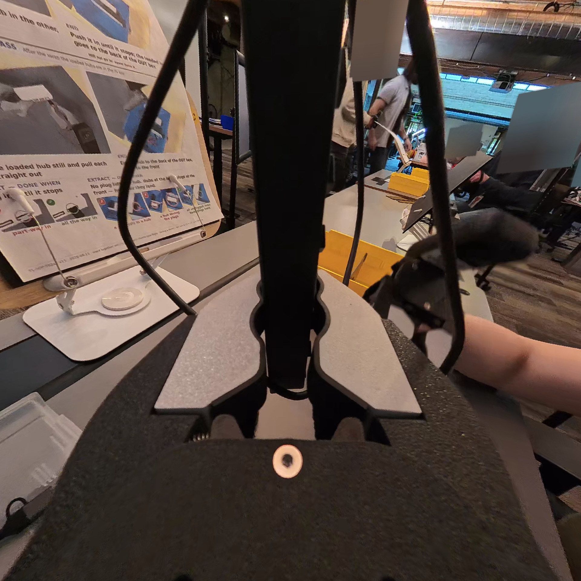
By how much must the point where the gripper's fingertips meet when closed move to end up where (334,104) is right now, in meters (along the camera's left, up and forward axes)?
(-0.011, 0.035, -0.087)

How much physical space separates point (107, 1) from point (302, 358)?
0.47 meters

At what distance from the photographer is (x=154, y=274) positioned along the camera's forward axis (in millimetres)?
157

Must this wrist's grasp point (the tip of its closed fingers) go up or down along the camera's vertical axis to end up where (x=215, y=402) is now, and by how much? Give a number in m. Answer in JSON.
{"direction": "down", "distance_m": 0.038}

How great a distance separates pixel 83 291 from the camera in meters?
0.43

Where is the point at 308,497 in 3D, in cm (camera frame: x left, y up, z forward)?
(-0.3, -3.8, 4.5)

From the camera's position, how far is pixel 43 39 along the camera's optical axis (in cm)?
23.8

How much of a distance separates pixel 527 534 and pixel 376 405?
3.2 centimetres

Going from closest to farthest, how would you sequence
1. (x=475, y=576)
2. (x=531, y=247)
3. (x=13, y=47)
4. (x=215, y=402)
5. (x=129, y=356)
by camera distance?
(x=475, y=576), (x=215, y=402), (x=531, y=247), (x=13, y=47), (x=129, y=356)

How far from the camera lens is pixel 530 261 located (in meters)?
3.24

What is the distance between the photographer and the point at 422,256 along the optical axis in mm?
243

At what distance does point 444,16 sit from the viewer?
399.7 centimetres

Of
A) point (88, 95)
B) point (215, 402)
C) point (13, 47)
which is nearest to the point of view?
point (215, 402)

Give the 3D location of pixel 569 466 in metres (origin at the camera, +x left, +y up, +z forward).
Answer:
(-0.522, -0.328, 0.455)

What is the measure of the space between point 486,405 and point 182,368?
0.51 m

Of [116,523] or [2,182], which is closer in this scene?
[116,523]

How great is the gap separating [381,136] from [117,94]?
2936mm

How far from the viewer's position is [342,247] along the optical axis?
25.07 inches

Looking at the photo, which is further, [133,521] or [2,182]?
[2,182]

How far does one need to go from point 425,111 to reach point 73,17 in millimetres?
409

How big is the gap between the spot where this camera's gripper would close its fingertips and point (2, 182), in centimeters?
28.8

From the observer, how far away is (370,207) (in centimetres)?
144.3

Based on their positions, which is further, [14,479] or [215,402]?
[14,479]

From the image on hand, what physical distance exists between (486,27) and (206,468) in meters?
6.55

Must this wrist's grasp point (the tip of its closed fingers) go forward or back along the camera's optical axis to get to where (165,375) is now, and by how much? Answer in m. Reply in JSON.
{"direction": "back", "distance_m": 0.073}

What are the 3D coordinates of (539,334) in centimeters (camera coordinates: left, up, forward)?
(-194.2, -34.5, 189.8)

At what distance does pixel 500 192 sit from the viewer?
5.052 ft
